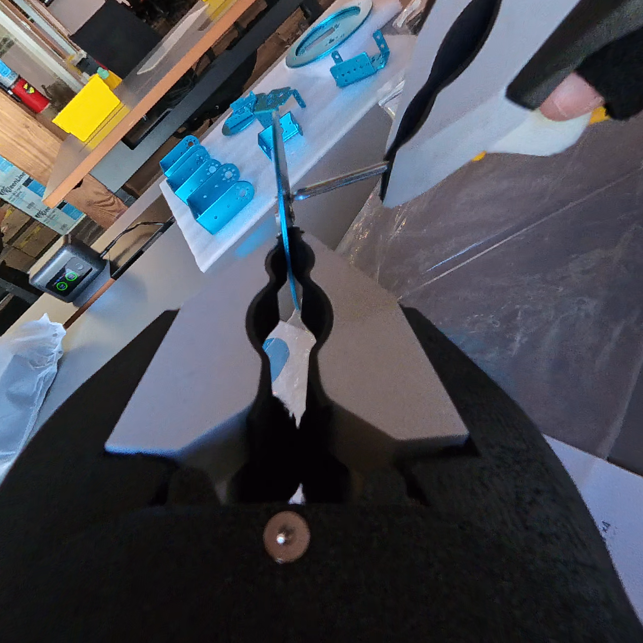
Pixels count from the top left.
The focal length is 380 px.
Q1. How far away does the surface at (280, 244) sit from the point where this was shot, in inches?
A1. 4.8 in

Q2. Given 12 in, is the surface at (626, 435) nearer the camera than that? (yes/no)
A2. yes

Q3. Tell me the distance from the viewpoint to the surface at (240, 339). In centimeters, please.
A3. 8.6 cm

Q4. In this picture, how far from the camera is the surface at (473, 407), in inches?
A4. 3.0 in

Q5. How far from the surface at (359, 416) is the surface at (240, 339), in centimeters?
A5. 3.2 cm

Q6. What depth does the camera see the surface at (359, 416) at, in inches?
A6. 2.9 in

